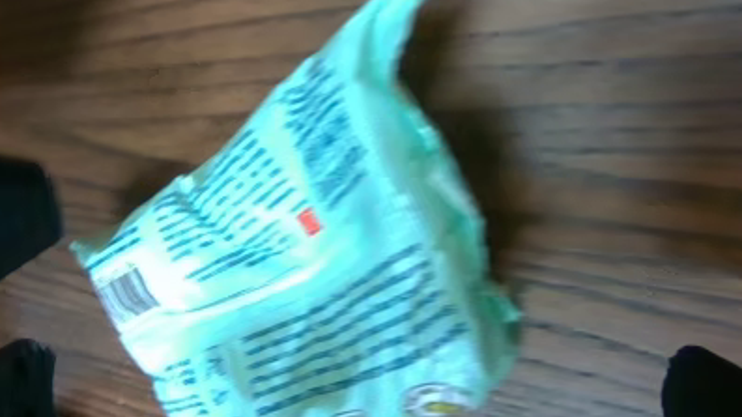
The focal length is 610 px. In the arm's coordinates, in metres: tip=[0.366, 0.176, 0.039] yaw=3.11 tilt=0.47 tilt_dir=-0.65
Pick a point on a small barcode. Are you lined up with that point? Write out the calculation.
Small barcode: pixel (128, 298)
Spot straight below the gripper: (402, 337)
Error right in the image ≈ -0.074 m
Error up in the image ≈ -0.009 m (measured in the arm's xy plane; from this camera angle, the point appears above the landing spot)
Image right, in the arm's axes = (cos(yaw), sin(yaw)) = (cos(3.11), sin(3.11)) = (-1.000, 0.032)
Image up, in the arm's axes = (-sin(yaw), cos(yaw)) = (-0.032, -1.000)
Move = error right · image right + error up · image up = -0.074 · (-1.000, 0.032) + (-0.009) · (-0.032, -1.000) = (0.074, 0.007) m
Goal = tip + move = (0.366, 0.176) + (0.074, 0.007) = (0.440, 0.183) m
Distance to move = √(0.074² + 0.007²) = 0.074 m
Lined up (within 0.02 m)? 0.074 ≥ 0.02, so no
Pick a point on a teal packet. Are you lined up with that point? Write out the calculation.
Teal packet: pixel (311, 313)
Spot straight below the gripper: (402, 337)
Error right in the image ≈ -0.022 m
Error up in the image ≈ -0.003 m
Image right, in the arm's axes = (cos(yaw), sin(yaw)) = (cos(3.11), sin(3.11)) = (-1.000, 0.032)
Image up, in the arm's axes = (-sin(yaw), cos(yaw)) = (-0.032, -1.000)
Move = error right · image right + error up · image up = -0.022 · (-1.000, 0.032) + (-0.003) · (-0.032, -1.000) = (0.022, 0.002) m
Goal = tip + move = (0.366, 0.176) + (0.022, 0.002) = (0.388, 0.178) m
Distance to move = √(0.022² + 0.002²) = 0.022 m
Lined up (within 0.02 m)? 0.022 ≥ 0.02, so no
